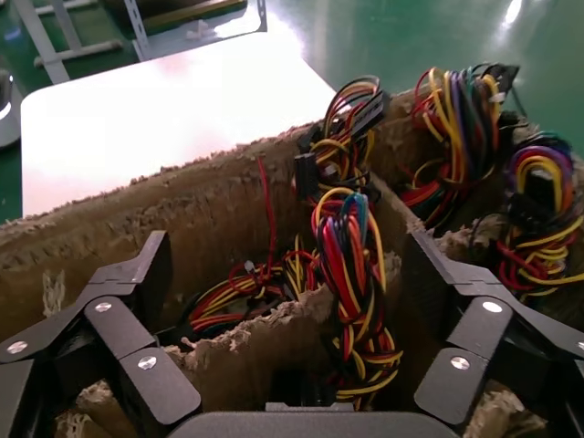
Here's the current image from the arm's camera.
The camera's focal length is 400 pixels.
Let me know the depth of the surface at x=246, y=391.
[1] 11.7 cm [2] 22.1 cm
[2]
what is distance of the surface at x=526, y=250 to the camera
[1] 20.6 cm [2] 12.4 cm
[1]
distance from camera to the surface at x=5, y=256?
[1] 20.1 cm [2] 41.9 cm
[1]
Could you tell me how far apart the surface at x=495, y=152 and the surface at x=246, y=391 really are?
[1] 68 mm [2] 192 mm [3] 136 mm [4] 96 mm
[2]
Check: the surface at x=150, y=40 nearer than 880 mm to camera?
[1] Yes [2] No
[2]
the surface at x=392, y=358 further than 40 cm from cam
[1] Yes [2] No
[2]
